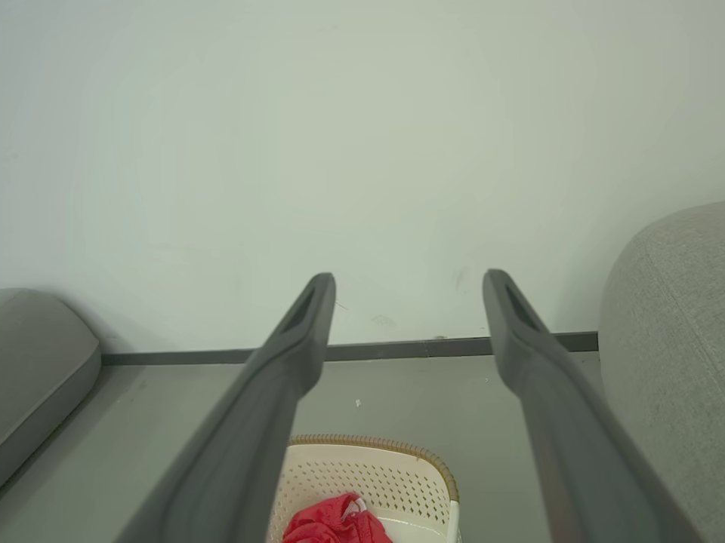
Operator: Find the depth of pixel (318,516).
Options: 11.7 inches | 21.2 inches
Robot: 21.2 inches
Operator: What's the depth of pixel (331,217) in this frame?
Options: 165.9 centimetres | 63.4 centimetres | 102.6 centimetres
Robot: 63.4 centimetres
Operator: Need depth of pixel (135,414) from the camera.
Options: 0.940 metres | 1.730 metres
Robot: 0.940 metres
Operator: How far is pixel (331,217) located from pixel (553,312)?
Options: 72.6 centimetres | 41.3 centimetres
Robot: 41.3 centimetres
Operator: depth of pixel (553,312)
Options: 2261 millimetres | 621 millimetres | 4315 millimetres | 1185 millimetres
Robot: 621 millimetres
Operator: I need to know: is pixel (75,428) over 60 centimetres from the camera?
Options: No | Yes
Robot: Yes
